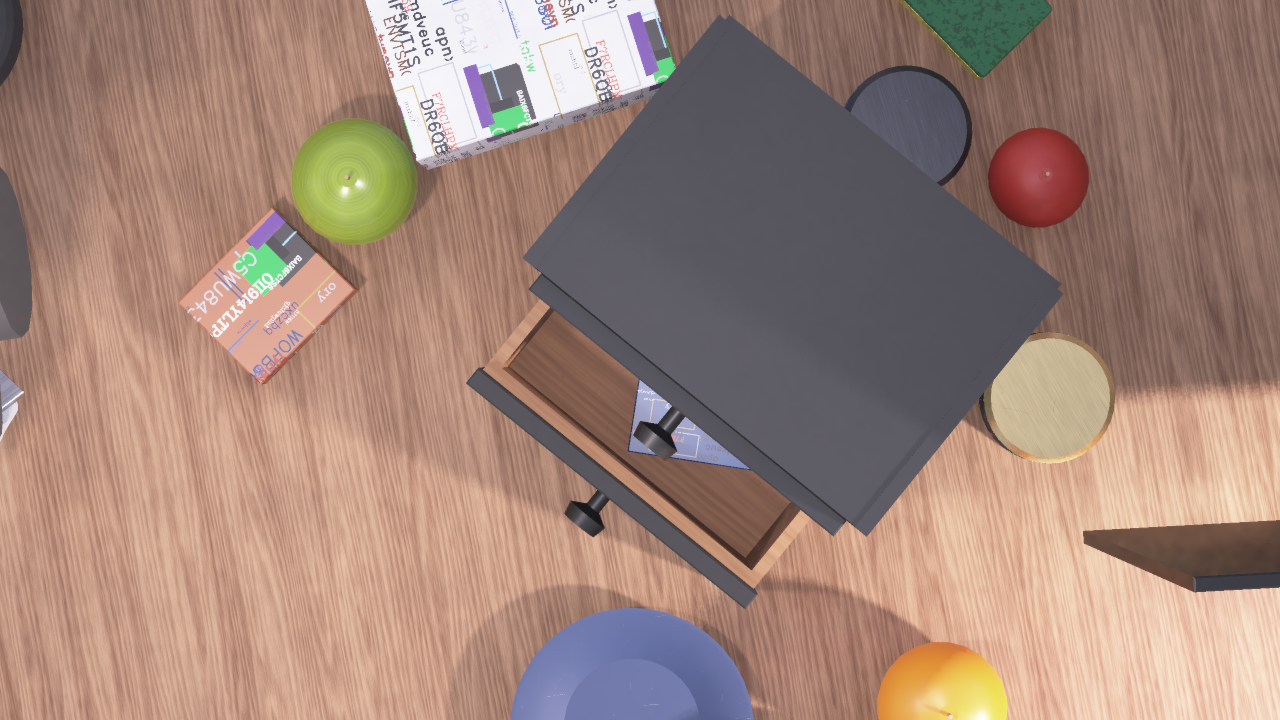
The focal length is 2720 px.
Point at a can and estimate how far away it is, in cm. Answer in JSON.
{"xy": [1050, 399], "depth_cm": 175.8}
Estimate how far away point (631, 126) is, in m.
1.503
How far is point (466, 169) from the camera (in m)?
1.792
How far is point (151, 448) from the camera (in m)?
1.793
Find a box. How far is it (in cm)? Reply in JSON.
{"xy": [268, 296], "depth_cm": 176.5}
